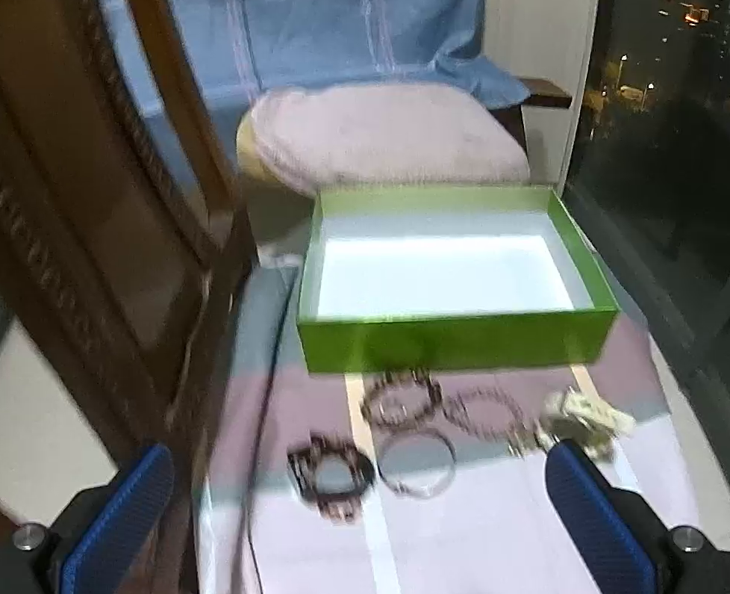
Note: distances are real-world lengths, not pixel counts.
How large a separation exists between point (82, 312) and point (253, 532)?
0.656 feet

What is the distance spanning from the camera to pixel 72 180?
0.191 meters

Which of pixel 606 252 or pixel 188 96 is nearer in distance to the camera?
pixel 188 96

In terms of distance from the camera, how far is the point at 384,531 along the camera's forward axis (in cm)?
29.5

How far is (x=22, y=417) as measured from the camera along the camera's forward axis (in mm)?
803

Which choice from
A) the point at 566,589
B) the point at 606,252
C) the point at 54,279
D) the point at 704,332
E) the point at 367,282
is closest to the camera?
the point at 54,279

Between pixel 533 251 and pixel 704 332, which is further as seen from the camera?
pixel 704 332

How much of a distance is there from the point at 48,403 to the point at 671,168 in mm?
1541

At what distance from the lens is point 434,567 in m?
0.273

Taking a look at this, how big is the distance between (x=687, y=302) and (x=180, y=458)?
3.404 ft

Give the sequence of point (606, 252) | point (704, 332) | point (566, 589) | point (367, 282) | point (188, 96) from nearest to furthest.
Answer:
1. point (566, 589)
2. point (188, 96)
3. point (367, 282)
4. point (704, 332)
5. point (606, 252)

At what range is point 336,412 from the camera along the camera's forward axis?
0.373 metres

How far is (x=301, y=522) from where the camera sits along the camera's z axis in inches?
11.78

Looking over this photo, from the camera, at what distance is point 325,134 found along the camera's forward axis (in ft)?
1.965

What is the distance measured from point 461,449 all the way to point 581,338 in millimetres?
143

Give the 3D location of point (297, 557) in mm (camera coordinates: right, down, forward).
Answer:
(-46, 180, 280)

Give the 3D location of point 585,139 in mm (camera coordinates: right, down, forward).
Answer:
(670, -481, 1222)

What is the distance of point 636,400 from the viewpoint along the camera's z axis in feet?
1.183

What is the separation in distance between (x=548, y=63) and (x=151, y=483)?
1332 millimetres

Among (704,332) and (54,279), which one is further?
(704,332)

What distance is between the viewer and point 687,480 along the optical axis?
298 mm

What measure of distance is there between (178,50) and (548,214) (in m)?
0.426

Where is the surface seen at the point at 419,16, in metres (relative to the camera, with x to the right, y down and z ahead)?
(0.133, -0.669, 0.941)
